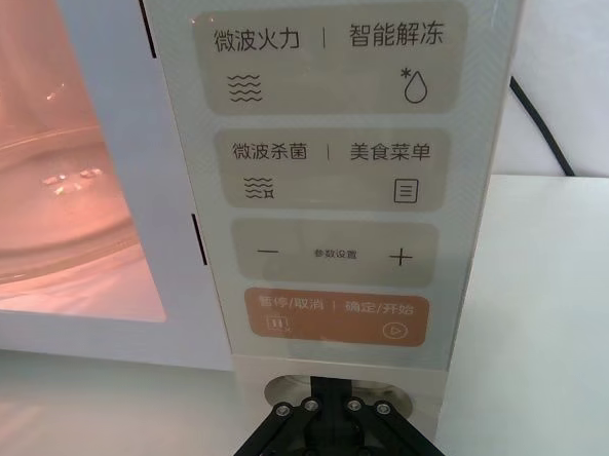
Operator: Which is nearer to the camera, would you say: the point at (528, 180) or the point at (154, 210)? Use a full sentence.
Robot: Out of the point at (528, 180) and the point at (154, 210), closest to the camera is the point at (154, 210).
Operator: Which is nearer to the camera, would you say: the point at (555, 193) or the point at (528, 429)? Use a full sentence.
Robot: Out of the point at (555, 193) and the point at (528, 429), closest to the camera is the point at (528, 429).
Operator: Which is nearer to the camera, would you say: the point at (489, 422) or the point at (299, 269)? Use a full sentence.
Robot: Out of the point at (489, 422) and the point at (299, 269), closest to the camera is the point at (299, 269).
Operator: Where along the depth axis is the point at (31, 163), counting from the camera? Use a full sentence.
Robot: Looking through the camera, the point at (31, 163) is about 349 mm away.
